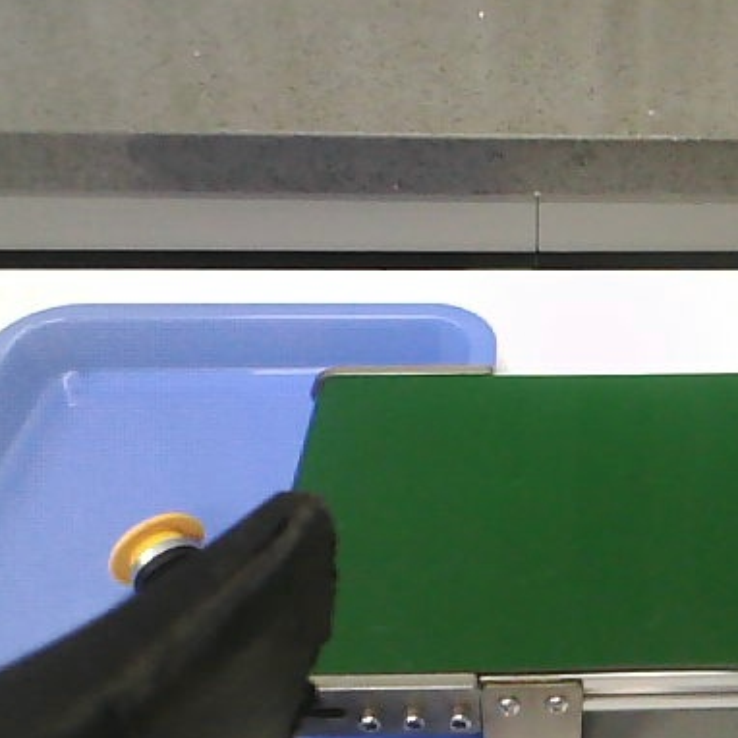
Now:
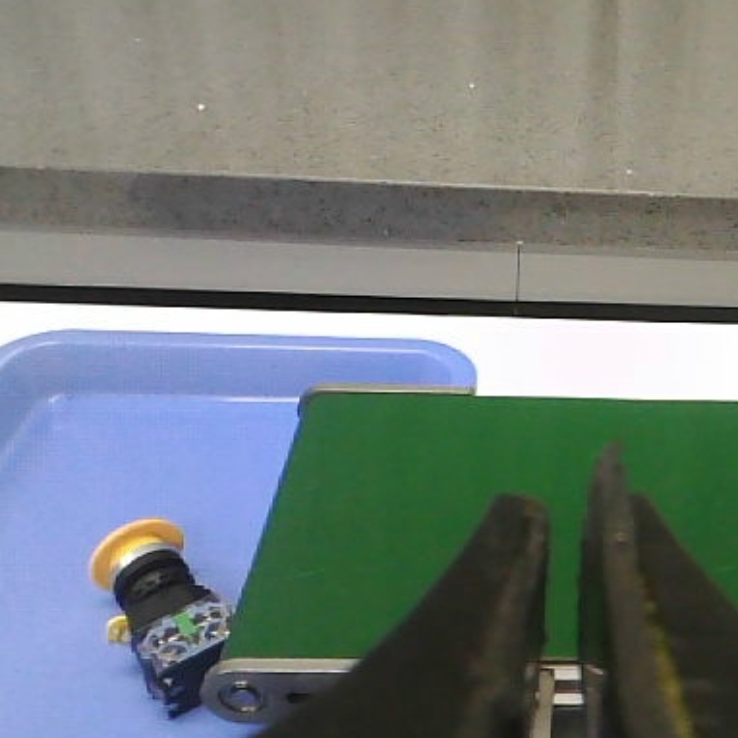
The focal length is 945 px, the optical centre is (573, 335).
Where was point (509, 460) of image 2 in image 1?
[530, 449]
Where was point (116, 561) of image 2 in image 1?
[136, 557]
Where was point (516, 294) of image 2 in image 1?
[535, 245]
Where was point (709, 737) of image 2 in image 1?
on the gripper
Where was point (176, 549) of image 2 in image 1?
[196, 543]
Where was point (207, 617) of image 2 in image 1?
hidden
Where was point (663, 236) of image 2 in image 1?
[688, 182]
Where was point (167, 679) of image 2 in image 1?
hidden
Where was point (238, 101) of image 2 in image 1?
[236, 44]
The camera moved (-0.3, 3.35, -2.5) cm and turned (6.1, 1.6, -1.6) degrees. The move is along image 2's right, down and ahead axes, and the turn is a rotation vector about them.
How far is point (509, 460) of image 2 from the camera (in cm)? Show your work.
Match in image 1: (530, 449)
Lens distortion: small
Without the rotation = (530, 449) rotated by (-6.1, -1.6, 1.6) degrees = (498, 551)
Parallax in y = 551 − 460 = 91 px
Pixels from centre = 551 − 335 = 216 px
Depth = (focal length × move down − pixels from centre × move ahead) ÷ parallax = (945 × 3.35 − 216 × (-2.5)) ÷ 91 = (3165.75 − (-540)) ÷ 91 = 3705.75 ÷ 91 = 40.7 cm
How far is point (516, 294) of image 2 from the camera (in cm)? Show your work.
Match in image 1: (535, 245)
Lens distortion: small
Without the rotation = (535, 245) rotated by (-6.1, -1.6, 1.6) degrees = (510, 344)
Parallax in y = 344 − 294 = 50 px
Pixels from centre = 344 − 335 = 9 px
Depth = (focal length × move down − pixels from centre × move ahead) ÷ parallax = (945 × 3.35 − 9 × (-2.5)) ÷ 50 = (3165.75 − (-22.5)) ÷ 50 = 3188.25 ÷ 50 = 63.8 cm
